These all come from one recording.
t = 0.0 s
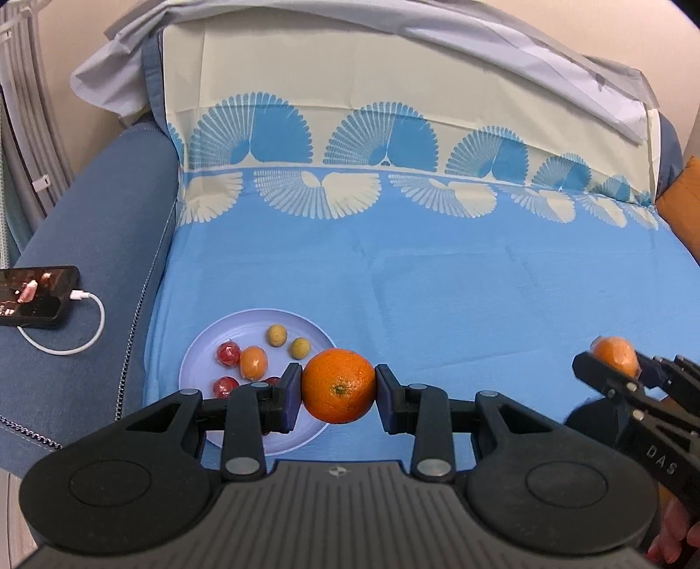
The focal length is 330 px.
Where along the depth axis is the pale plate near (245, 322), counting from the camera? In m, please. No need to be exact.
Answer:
0.43
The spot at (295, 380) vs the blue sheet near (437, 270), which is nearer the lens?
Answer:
spot at (295, 380)
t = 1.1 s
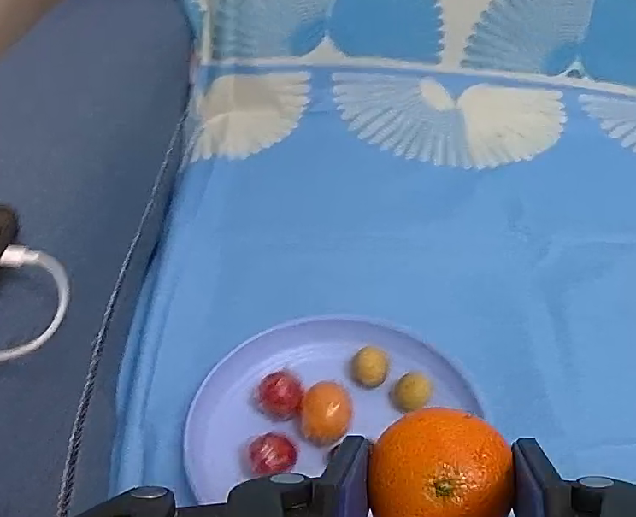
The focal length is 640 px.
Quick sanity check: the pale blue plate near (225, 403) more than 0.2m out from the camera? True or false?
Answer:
true
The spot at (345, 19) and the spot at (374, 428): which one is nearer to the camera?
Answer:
spot at (374, 428)
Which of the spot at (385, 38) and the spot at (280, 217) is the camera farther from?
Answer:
spot at (385, 38)
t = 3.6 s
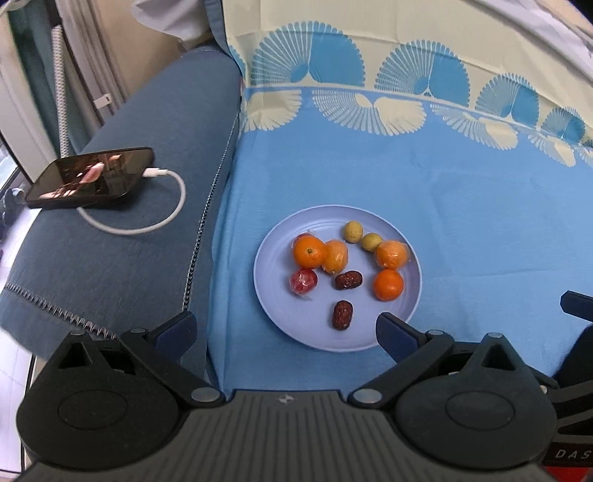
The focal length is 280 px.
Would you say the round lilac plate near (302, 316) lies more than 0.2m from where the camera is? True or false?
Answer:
true
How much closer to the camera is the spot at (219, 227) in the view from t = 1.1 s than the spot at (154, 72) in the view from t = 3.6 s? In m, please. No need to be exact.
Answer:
0.14
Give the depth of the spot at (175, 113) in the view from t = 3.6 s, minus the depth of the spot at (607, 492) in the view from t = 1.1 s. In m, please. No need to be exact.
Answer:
0.25
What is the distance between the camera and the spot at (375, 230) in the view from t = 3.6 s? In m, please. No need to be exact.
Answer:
0.36
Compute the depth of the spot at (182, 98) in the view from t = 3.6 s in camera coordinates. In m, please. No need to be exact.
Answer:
0.37
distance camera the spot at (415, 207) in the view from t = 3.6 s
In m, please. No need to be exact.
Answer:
0.41
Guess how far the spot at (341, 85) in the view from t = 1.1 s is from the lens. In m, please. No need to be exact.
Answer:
0.74
